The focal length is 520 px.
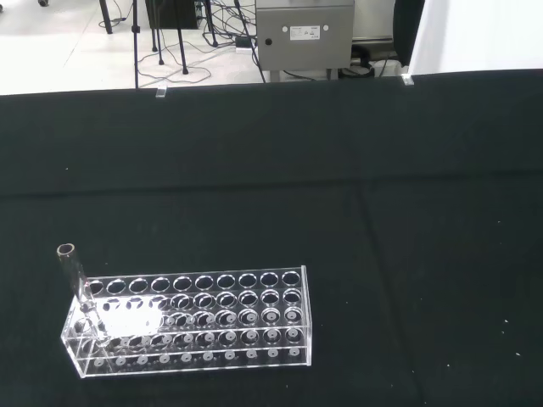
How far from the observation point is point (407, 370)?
0.561 metres

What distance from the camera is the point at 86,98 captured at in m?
1.041

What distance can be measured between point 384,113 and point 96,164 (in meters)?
0.524

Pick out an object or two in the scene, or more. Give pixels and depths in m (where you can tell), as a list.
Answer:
- clear plastic rack (191, 320)
- test tube (78, 288): 0.526 m

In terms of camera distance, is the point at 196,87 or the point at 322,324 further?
the point at 196,87

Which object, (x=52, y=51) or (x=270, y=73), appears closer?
(x=270, y=73)

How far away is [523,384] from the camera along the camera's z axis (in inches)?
21.43

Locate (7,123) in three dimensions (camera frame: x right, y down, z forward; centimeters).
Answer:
(-49.7, -15.2, 97.6)

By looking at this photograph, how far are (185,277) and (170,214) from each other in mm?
175

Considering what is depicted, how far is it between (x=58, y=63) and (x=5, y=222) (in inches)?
94.89

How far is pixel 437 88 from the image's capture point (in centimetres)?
103.8

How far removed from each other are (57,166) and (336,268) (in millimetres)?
500

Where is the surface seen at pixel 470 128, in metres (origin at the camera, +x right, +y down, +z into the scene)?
(0.347, -0.135, 0.923)

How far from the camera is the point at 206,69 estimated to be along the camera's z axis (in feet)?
9.104

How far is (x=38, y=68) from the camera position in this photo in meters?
2.838

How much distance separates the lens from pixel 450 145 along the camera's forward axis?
883mm

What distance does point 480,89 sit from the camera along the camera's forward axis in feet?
3.382

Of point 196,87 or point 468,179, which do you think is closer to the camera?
point 468,179
